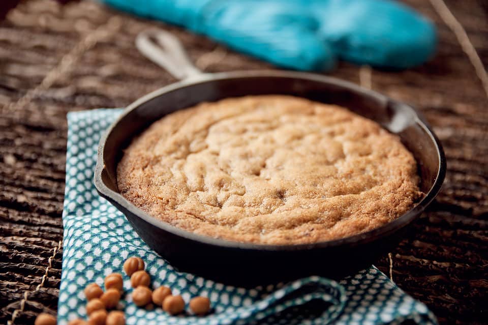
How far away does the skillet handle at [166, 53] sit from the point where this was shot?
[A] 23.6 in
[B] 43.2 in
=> [A]
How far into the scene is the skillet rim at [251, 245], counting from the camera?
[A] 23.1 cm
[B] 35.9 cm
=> [B]
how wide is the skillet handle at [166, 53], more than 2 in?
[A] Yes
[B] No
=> [B]
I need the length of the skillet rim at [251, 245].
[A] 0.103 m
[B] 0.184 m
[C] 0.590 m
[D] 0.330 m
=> [B]
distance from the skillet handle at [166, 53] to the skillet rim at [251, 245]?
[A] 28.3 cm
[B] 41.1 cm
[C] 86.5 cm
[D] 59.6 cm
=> [A]
